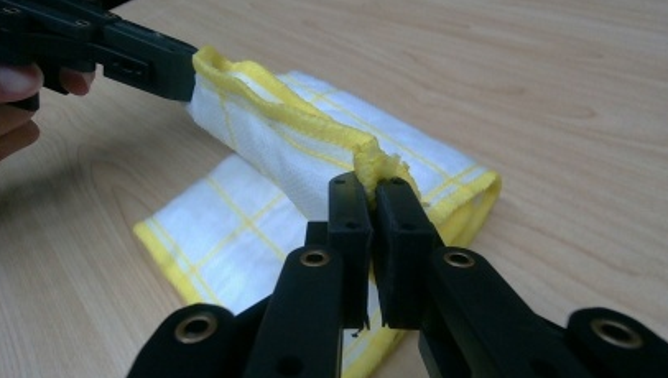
dist the surface at (578, 133) to the cloth at (269, 130) (cm) = 18.1
distance from camera to the cloth at (269, 130) (cm) = 12.7
the surface at (170, 327) vs the surface at (542, 165) farther = surface at (542, 165)
deeper object, the surface at (578, 133) vs the surface at (226, 276) = surface at (578, 133)
camera-to-surface at (611, 89) distance (cm) = 22.4
distance camera to the surface at (448, 360) (cm) = 6.7
viewer distance to the surface at (76, 327) (cm) = 17.1
